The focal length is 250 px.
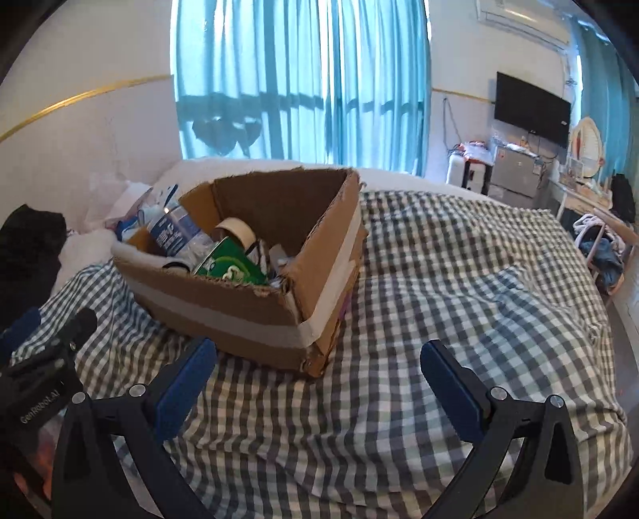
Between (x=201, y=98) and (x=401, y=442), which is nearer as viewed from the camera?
(x=401, y=442)

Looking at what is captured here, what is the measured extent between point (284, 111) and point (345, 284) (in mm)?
1674

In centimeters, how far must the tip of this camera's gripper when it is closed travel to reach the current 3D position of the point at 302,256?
6.1

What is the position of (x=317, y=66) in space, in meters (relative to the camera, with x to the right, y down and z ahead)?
(-0.017, -1.770, 1.627)

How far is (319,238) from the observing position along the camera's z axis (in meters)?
0.192

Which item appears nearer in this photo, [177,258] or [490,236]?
[177,258]

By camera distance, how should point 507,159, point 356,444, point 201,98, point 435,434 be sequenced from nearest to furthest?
point 435,434 < point 356,444 < point 201,98 < point 507,159

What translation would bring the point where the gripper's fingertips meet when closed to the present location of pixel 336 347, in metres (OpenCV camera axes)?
(0.018, 0.053, 0.140)

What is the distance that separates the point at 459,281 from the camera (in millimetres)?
304

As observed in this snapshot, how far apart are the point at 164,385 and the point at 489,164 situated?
6.163ft

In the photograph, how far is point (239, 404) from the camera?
236 millimetres

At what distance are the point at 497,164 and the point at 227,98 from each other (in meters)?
1.752

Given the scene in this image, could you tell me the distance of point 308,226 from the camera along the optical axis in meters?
0.382

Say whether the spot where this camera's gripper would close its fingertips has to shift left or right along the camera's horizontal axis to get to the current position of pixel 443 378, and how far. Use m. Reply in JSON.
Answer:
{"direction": "right", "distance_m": 0.048}

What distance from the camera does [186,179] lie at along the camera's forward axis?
685 mm

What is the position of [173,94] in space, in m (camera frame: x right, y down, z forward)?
(-0.637, -0.757, 0.732)

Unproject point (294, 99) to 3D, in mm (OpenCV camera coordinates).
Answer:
(-188, -1308, 1583)

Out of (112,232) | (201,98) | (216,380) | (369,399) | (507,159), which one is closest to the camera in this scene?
(369,399)

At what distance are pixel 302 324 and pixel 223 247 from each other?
0.150 m

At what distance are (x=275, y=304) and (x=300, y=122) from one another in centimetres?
200.0

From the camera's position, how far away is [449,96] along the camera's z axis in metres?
1.438

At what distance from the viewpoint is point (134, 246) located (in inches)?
10.73

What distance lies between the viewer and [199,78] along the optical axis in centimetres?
85.1

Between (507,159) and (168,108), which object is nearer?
(168,108)

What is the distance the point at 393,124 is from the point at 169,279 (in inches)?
88.95

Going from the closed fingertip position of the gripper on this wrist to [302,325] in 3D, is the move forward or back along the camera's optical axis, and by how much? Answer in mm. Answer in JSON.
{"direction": "forward", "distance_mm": 52}

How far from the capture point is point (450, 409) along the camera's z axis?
72mm
